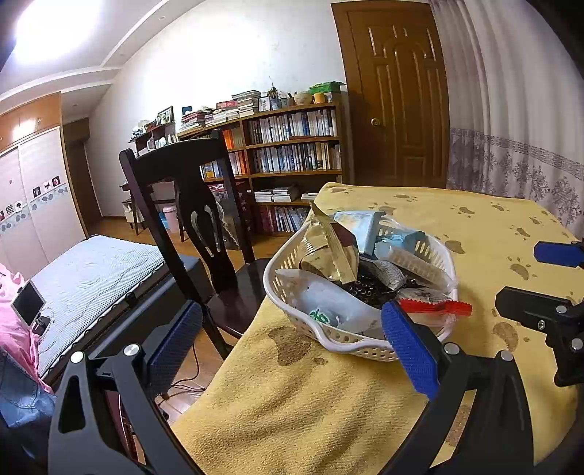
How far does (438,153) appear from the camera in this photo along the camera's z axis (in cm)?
139.9

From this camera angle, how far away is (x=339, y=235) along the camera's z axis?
6.54 inches

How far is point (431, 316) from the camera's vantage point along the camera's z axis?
0.390 ft

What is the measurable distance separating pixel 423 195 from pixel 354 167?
133.6 cm

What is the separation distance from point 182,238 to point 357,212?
2.35 metres

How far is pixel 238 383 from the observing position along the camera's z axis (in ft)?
0.51

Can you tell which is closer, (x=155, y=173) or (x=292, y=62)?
(x=155, y=173)

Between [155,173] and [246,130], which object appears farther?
[246,130]

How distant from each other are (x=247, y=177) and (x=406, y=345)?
1.96 meters

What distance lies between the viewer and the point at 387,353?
0.14 meters

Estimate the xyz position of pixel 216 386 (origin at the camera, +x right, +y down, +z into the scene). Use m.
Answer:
(-0.061, 0.122, 0.151)

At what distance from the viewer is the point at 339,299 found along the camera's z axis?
15.8cm

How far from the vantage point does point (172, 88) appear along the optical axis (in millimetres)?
1947

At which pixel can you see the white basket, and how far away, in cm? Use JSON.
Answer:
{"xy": [292, 314], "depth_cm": 14.8}

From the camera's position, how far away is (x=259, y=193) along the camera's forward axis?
1.94 metres

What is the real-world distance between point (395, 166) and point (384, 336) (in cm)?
176.6

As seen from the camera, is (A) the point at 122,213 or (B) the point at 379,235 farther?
(A) the point at 122,213

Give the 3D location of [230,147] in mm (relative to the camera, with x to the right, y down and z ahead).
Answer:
(-551, -853, 1905)
